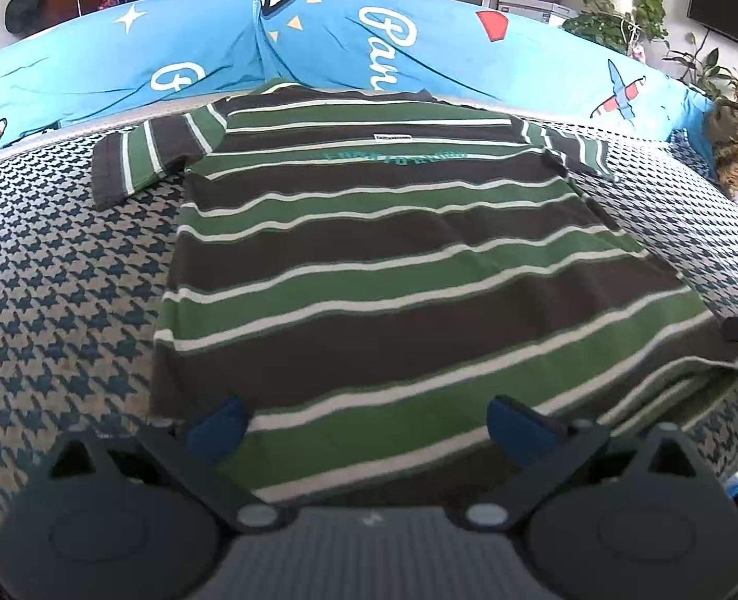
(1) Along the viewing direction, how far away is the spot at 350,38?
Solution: 44.4 cm.
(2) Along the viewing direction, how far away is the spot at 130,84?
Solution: 39.3 cm.
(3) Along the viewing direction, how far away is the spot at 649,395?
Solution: 17.6 cm.
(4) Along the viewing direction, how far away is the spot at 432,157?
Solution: 34.7 cm.
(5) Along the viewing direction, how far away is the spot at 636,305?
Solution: 22.5 cm.
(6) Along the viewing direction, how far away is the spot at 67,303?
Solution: 18.8 cm.
